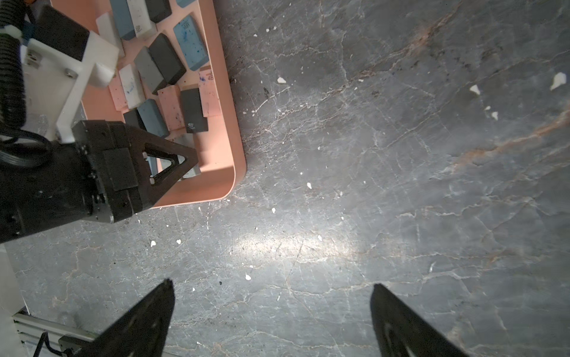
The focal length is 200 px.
Work out how much the end effector should move sideways and vertically to point at the dark grey eraser near column 151, row 76. Give it in centimetres.
Answer: Left by 14.9 cm, up by 8.3 cm
In this picture, the blue eraser near column 187, row 31 is left of the gripper or right?
Answer: Left
After a 38 cm push forward along its pointing axis, is the end effector still shy of the blue eraser near column 187, row 31? Write 1 for yes and 0 for no.
Answer: 0
Tool tip moves 9 cm along its heading. Still short of the dark grey eraser near column 151, row 76 afterwards? Write 1 for yes and 0 for no.
Answer: 1
Using the camera on the wrist, should the hand be nudged up or down to point right at the blue eraser near column 187, row 31?
Answer: Up
